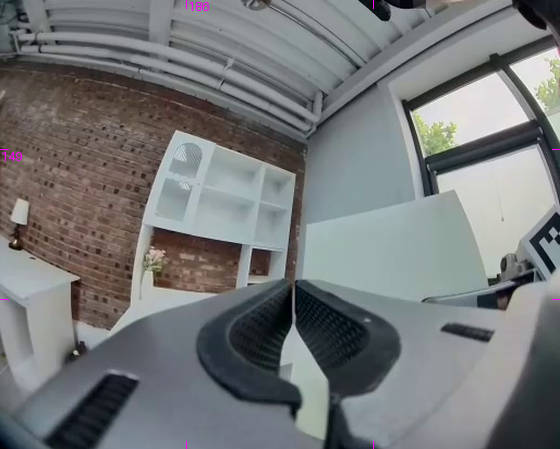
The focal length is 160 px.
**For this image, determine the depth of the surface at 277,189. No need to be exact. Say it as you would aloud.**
One hundred fifty-seven centimetres.

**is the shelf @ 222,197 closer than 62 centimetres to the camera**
No.

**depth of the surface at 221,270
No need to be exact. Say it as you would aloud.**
One hundred thirty-three centimetres.

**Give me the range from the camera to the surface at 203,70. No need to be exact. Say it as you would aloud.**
One hundred three centimetres.

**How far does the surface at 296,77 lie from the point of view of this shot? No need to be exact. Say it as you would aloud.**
One hundred thirty-five centimetres.

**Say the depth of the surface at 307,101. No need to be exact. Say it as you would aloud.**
One hundred sixty-six centimetres.

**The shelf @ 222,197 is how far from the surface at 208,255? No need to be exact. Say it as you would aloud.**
Forty-eight centimetres.

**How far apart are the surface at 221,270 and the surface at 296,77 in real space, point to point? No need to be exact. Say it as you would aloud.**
Two hundred six centimetres.

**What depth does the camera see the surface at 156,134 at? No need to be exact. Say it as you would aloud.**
One hundred twelve centimetres.

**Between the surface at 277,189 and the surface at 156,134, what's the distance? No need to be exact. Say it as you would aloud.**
One hundred twenty-two centimetres.

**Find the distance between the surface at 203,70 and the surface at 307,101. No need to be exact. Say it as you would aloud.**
One hundred twenty-three centimetres.

